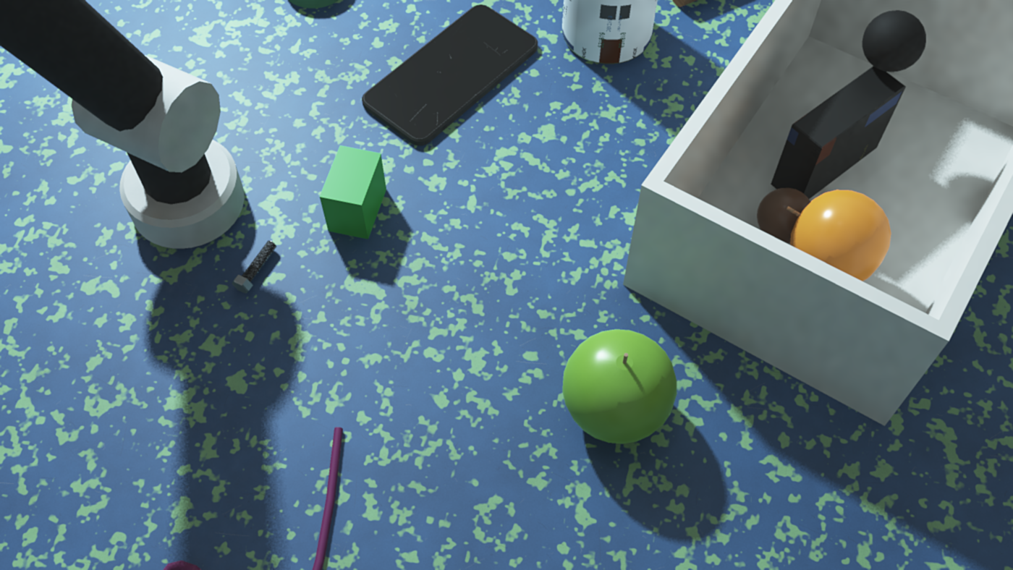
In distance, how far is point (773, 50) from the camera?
78.1 cm

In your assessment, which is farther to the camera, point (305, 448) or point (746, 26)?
point (746, 26)

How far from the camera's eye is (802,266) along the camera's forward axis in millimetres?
639

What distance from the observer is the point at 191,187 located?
2.486ft

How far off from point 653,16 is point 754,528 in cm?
40.9

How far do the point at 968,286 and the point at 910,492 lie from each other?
5.76 inches

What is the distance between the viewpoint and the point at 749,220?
2.615ft

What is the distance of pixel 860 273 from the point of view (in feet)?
2.332

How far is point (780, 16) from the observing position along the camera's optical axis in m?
0.743

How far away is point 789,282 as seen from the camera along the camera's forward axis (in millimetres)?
658

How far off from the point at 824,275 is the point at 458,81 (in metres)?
0.354

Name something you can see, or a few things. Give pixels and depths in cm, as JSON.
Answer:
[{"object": "ball", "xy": [778, 213], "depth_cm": 75.8}, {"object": "block", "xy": [353, 192], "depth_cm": 76.0}]

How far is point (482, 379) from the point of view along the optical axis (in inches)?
28.86

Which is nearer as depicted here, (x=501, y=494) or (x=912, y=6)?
(x=501, y=494)

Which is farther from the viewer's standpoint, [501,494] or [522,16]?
[522,16]

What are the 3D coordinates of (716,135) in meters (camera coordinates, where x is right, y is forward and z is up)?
(0.146, 0.752, 0.104)

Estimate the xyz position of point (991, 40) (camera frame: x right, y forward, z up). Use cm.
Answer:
(35.8, 79.7, 18.1)

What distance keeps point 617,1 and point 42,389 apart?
1.628ft
